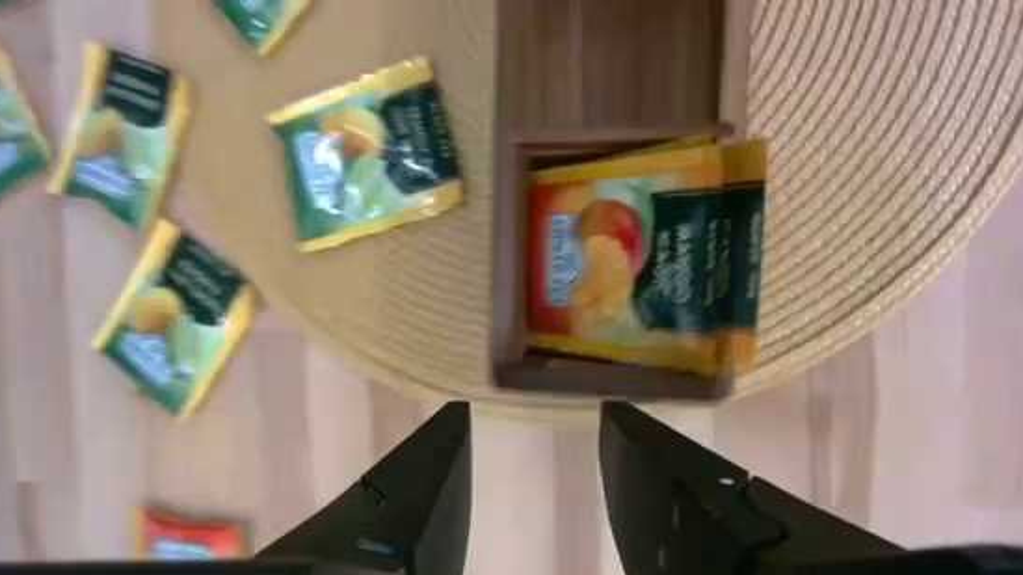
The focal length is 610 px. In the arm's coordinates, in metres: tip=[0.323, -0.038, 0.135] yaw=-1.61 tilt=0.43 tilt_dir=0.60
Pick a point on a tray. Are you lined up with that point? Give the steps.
Tray: pixel (611, 373)
Where the gripper would land: (593, 387)
Error right in the picture ~ 0.005 m
Error up in the picture ~ 0.004 m
Picture right, in the arm's axes = (cos(yaw), sin(yaw)) = (cos(-1.61), sin(-1.61)) = (-0.039, -0.999)
Picture up, in the arm's axes = (-sin(yaw), cos(yaw)) = (0.999, -0.039)
Move = error right * picture right + error up * picture up = 0.005 * (-0.039, -0.999) + 0.004 * (0.999, -0.039) = (0.004, -0.005) m
New position = tip + move = (0.323, -0.038) + (0.004, -0.005) = (0.327, -0.043) m
Distance to move = sqrt(0.004**2 + (-0.005)**2) = 0.006 m
Lined up (within 0.02 m)? 0.006 < 0.02, so yes
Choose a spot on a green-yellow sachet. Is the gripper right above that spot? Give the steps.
Green-yellow sachet: pixel (371, 164)
Where the gripper would land: (593, 387)
Error right in the picture ~ -0.098 m
Error up in the picture ~ 0.087 m
Picture right, in the arm's axes = (cos(yaw), sin(yaw)) = (cos(-1.61), sin(-1.61)) = (-0.039, -0.999)
Picture up, in the arm's axes = (-sin(yaw), cos(yaw)) = (0.999, -0.039)
Move = error right * picture right + error up * picture up = -0.098 * (-0.039, -0.999) + 0.087 * (0.999, -0.039) = (0.091, 0.095) m
New position = tip + move = (0.323, -0.038) + (0.091, 0.095) = (0.414, 0.057) m
Distance to move = sqrt(0.091**2 + 0.095**2) = 0.132 m
Lined up (within 0.02 m)? 0.132 >= 0.02, so no
